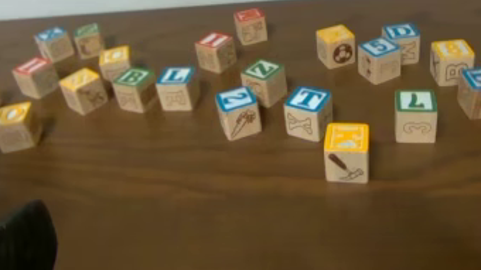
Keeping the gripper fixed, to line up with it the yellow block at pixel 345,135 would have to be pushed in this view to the left.
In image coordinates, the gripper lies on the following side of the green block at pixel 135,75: right.
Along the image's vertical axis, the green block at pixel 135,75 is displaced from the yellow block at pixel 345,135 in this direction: up.
